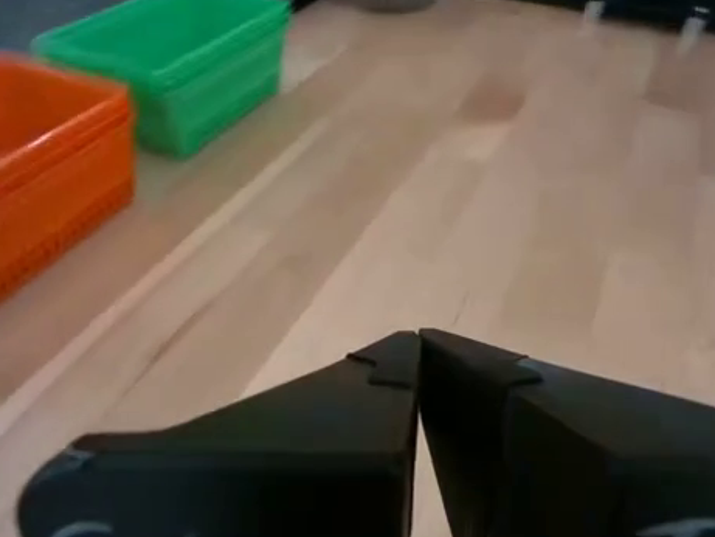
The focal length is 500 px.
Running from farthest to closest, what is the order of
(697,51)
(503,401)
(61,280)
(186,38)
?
(697,51) → (186,38) → (61,280) → (503,401)

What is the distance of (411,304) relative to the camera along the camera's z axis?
28.2 cm

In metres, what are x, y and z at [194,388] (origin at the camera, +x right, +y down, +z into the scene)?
(-0.079, 0.058, 0.244)

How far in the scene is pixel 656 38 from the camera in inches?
21.27

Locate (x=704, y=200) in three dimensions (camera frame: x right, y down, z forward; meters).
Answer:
(0.247, -0.048, 0.350)

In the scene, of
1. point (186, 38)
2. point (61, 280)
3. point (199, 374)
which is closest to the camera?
point (199, 374)

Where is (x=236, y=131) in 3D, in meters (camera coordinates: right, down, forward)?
(-0.096, -0.109, 0.401)

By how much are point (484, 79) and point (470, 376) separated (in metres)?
0.447

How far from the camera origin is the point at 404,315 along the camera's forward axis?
0.277m

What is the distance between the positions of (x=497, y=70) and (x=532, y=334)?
12.24 inches

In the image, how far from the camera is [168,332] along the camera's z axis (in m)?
0.266

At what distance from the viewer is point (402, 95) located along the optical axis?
1.455ft

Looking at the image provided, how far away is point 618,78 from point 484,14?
0.182m

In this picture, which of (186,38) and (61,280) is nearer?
(61,280)

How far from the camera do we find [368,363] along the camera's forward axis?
78mm

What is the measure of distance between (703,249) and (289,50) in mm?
402

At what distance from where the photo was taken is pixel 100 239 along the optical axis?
1.030ft

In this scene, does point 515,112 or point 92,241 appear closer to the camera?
point 92,241

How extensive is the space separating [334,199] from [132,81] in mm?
150

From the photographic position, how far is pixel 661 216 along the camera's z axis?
13.30 inches

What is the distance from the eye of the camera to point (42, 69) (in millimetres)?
295

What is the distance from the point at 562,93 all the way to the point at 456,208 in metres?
0.203

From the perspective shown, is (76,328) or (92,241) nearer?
(76,328)
